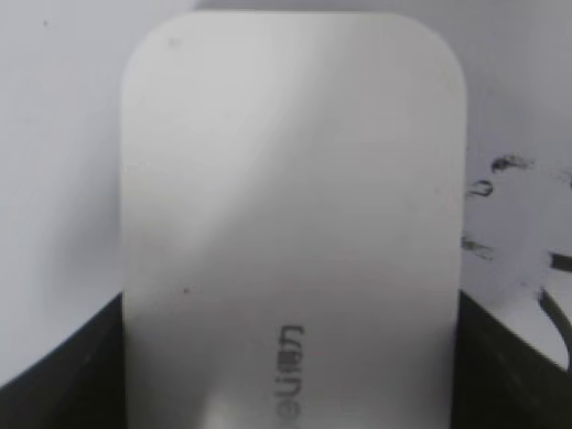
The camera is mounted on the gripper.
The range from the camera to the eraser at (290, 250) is 9.2 cm.
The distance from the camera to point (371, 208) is 9.2 cm.
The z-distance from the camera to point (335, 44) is 9.0 cm.
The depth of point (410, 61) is 9.1 cm.
